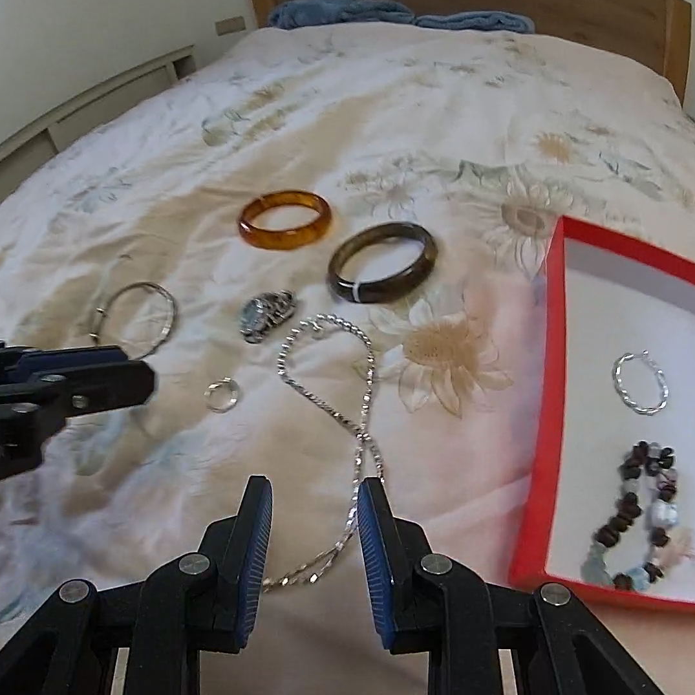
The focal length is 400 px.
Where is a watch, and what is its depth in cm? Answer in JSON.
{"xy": [267, 313], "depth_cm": 24.5}
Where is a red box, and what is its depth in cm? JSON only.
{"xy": [553, 398], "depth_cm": 14.4}
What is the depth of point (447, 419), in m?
0.184
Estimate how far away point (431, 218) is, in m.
0.260
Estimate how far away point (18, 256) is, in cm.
36.9
